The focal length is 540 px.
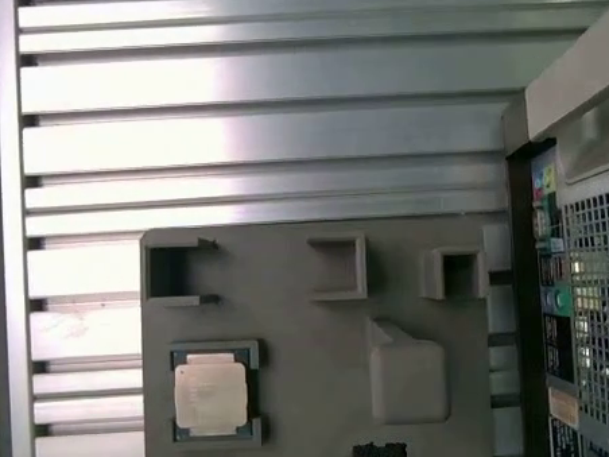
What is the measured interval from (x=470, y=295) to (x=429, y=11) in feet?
0.622

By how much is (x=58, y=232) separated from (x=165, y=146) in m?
0.088

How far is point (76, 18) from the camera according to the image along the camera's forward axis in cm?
36.8

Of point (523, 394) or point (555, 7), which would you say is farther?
point (555, 7)

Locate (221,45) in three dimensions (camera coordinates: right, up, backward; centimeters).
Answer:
(-5.3, 12.0, -36.1)

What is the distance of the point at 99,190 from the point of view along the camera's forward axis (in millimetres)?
357

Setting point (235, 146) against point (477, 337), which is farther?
point (235, 146)

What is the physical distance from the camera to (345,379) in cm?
33.1

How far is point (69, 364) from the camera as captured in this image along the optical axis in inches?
13.74

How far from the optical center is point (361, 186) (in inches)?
13.69

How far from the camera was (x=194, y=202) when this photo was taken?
0.353 metres

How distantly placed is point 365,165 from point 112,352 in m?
0.202

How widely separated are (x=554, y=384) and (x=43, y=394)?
1.043ft

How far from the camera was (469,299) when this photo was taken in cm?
31.3

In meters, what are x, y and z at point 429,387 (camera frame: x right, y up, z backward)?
(0.046, -0.059, -0.192)

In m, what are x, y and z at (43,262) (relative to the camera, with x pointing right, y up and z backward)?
(-0.167, -0.022, -0.355)

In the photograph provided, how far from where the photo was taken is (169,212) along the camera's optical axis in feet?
1.159

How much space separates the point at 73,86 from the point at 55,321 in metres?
0.153

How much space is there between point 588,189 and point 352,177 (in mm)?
144

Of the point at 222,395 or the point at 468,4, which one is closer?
the point at 222,395

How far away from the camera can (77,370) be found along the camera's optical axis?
1.142ft
